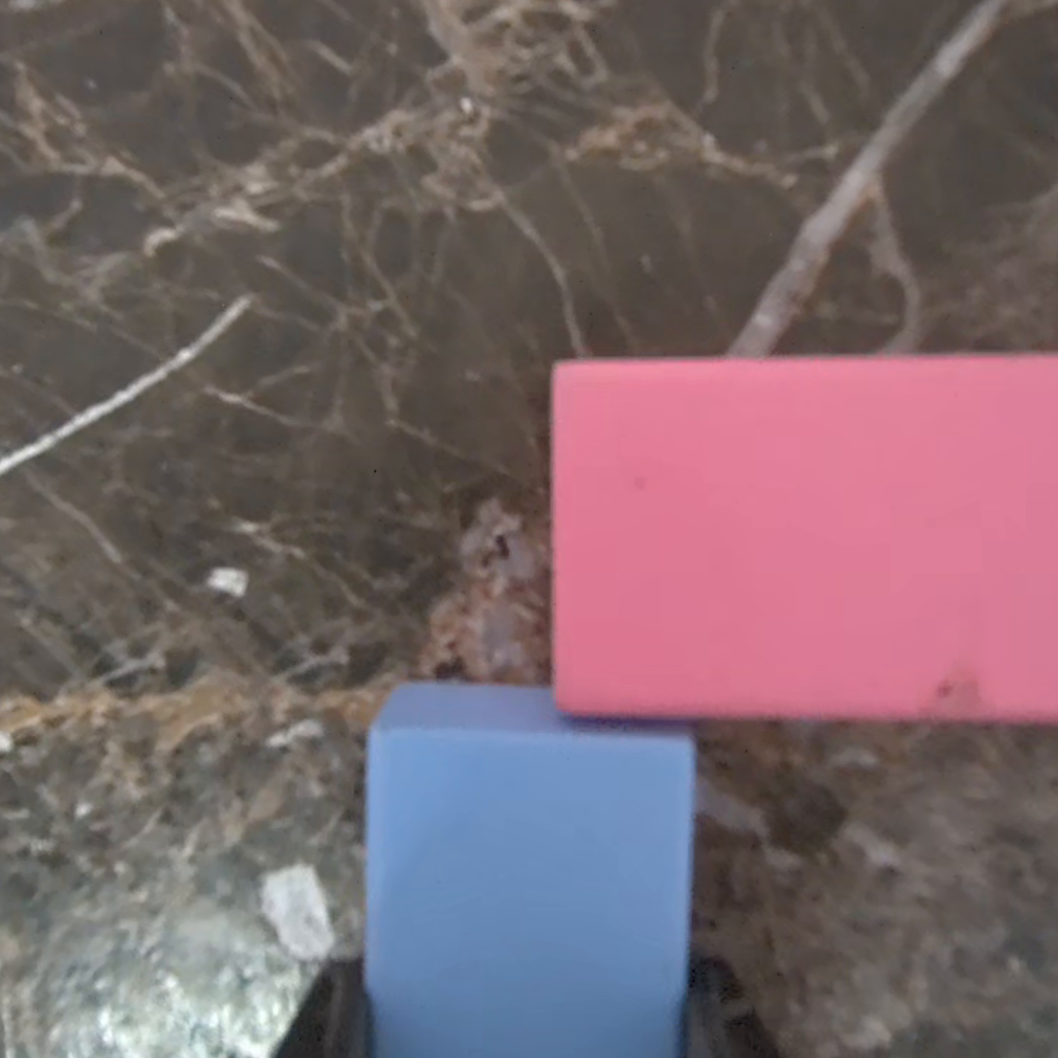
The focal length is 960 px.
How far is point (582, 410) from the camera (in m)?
0.081
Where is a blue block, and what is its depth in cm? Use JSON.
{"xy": [522, 810], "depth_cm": 8.3}
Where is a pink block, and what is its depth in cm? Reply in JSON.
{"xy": [844, 538], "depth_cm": 8.0}
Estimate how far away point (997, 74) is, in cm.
9.2
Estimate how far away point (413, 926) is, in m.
0.084
